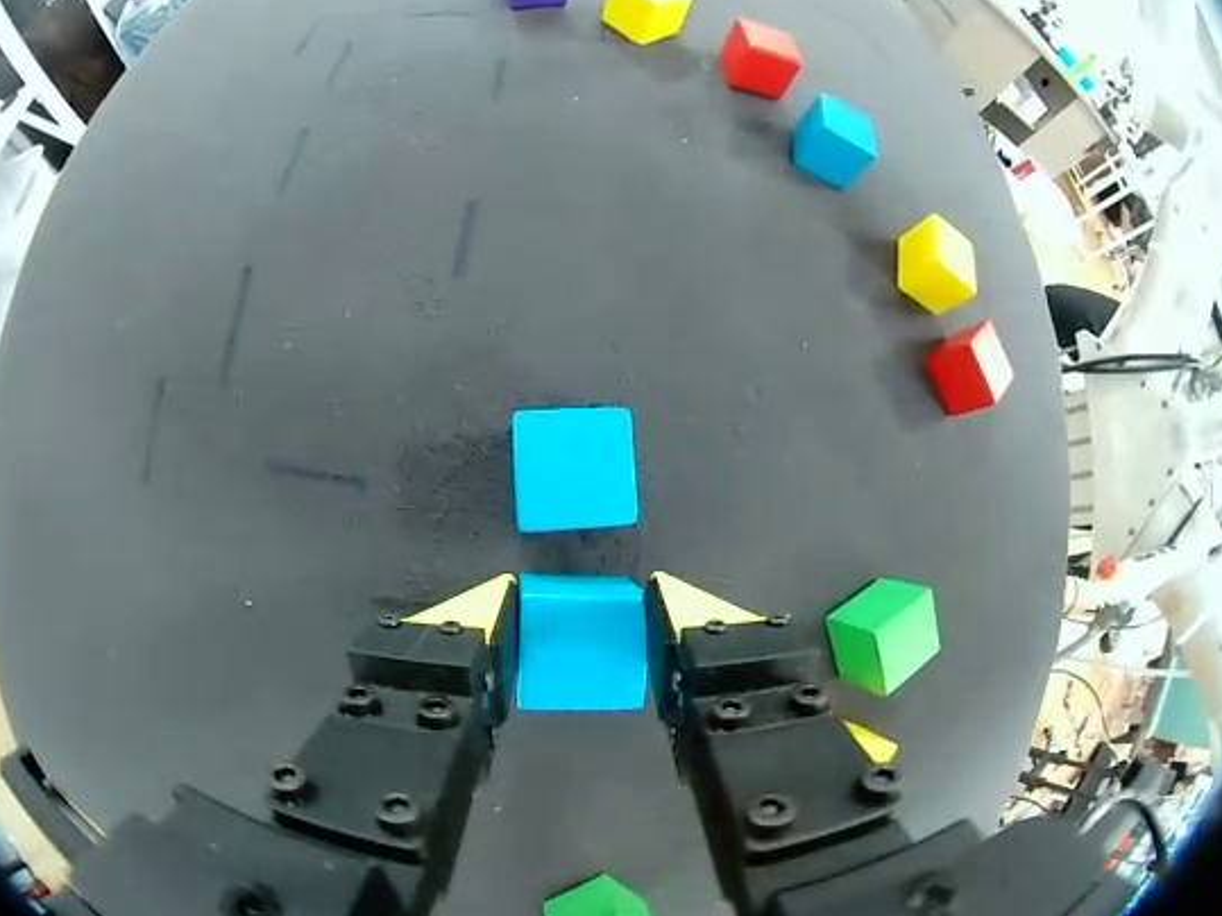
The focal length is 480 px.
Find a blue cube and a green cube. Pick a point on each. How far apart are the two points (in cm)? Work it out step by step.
Blue cube: pixel (572, 452), depth ~ 11.8 cm
Green cube: pixel (885, 626), depth ~ 12.0 cm
Difference across the image ~ 11.8 cm
Depth difference = 12.0 - 11.8 = 0.2 cm
Distance = sqrt(difference across the image**2 + depth difference**2) = sqrt(11.8**2 + 0.2**2) = 11.8 cm
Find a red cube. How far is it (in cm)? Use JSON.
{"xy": [758, 55], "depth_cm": 17.2}
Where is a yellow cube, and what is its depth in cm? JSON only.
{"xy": [935, 252], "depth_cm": 15.8}
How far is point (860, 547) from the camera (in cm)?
15.5
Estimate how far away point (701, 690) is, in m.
0.065
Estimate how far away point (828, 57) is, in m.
0.225
